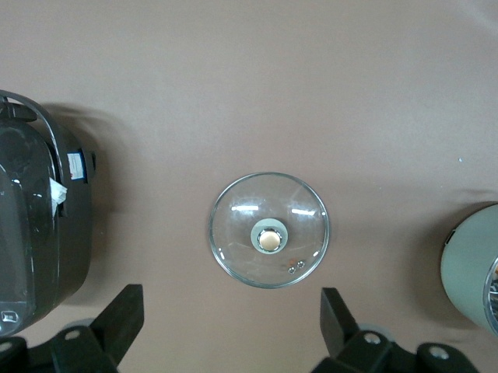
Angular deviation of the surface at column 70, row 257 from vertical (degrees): 2 degrees
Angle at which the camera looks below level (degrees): 83 degrees
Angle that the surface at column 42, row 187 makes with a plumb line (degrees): 75 degrees
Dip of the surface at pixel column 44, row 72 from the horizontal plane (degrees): 0 degrees
